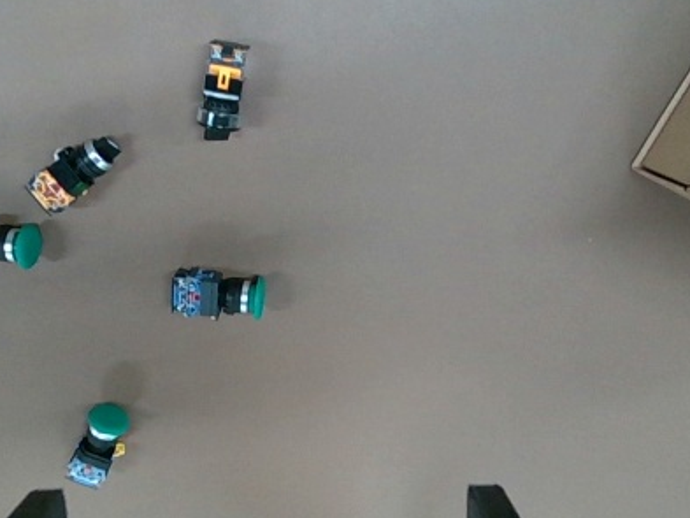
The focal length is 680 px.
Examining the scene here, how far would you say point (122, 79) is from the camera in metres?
0.54

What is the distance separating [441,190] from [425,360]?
0.16 meters

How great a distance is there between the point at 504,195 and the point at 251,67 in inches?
9.41

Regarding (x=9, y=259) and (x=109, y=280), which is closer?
(x=9, y=259)

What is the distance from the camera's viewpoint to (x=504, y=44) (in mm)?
547

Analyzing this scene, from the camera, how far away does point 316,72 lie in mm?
545

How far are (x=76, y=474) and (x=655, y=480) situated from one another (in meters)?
0.57

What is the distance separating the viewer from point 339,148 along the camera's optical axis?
0.57 m

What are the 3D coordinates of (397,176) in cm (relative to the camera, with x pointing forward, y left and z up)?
(57.9, -4.4, 7.0)

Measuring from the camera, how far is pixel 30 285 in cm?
59.3

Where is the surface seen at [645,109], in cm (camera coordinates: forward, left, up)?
(57.2, -24.9, 12.4)

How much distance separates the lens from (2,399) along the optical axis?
630 mm

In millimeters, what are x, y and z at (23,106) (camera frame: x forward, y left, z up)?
(540, 263, 125)

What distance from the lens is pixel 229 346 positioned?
62.5 cm

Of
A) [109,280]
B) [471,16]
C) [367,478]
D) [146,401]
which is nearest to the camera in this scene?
[471,16]

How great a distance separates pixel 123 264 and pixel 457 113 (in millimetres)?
315

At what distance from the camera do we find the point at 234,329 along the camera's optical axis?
0.62 meters

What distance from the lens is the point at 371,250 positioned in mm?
600

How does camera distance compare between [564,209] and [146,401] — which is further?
[146,401]

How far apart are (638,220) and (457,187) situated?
0.540 feet

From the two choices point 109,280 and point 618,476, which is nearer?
point 109,280

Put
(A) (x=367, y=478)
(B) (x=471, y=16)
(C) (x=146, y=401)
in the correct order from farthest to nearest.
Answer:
1. (A) (x=367, y=478)
2. (C) (x=146, y=401)
3. (B) (x=471, y=16)

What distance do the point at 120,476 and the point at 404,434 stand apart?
285mm
